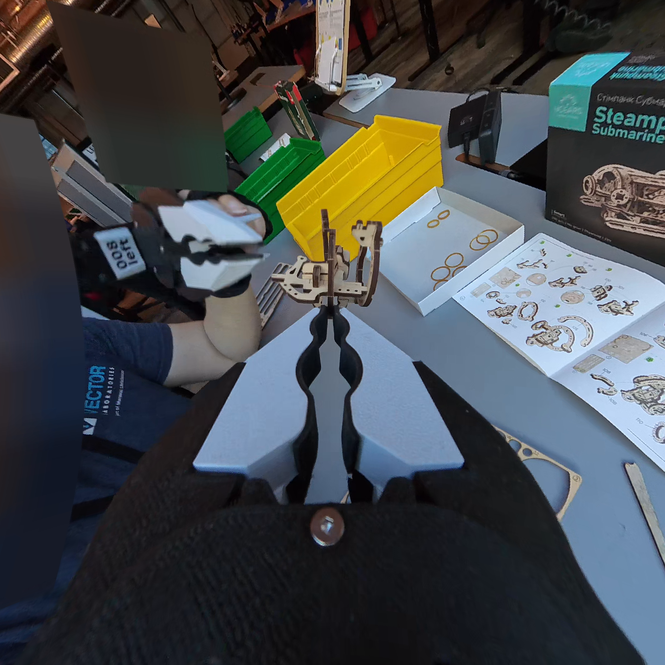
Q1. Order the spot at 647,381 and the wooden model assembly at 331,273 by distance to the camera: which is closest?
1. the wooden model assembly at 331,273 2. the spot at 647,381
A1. 1

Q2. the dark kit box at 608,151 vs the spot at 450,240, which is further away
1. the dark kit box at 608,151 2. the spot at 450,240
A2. 2

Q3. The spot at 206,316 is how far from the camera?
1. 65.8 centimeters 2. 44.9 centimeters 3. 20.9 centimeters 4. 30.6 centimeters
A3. 2

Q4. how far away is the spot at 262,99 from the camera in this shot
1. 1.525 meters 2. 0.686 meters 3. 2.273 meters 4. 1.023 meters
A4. 1

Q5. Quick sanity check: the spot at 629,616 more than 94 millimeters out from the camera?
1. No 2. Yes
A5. 2

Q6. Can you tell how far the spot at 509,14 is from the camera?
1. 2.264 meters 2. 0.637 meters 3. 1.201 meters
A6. 1

